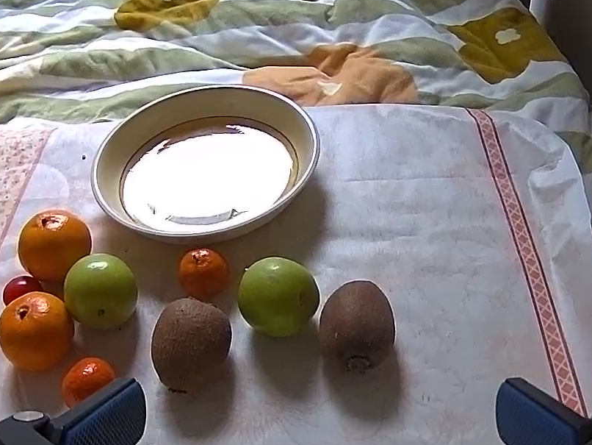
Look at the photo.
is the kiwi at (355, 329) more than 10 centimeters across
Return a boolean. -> false
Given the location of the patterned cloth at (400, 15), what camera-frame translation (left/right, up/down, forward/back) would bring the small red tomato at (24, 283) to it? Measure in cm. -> 39 to the right, 47 up and 58 forward
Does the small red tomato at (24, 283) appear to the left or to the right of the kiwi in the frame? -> left
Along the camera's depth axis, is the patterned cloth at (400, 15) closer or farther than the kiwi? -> farther
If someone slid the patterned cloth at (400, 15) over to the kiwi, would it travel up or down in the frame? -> down
